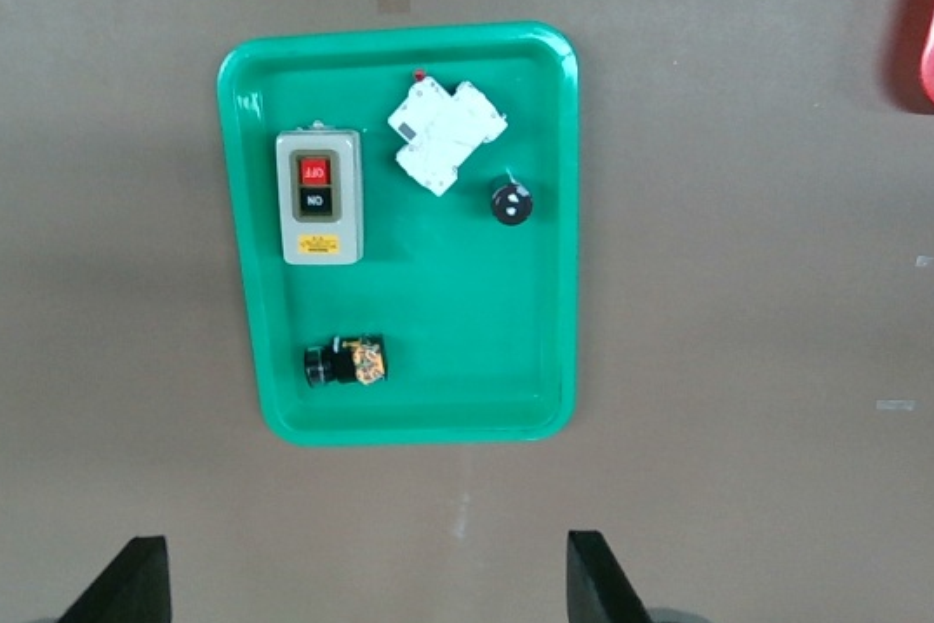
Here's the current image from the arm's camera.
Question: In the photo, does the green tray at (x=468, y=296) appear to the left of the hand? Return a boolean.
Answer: false

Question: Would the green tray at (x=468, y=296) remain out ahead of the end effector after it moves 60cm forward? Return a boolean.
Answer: false

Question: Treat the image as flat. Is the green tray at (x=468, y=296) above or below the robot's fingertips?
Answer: above

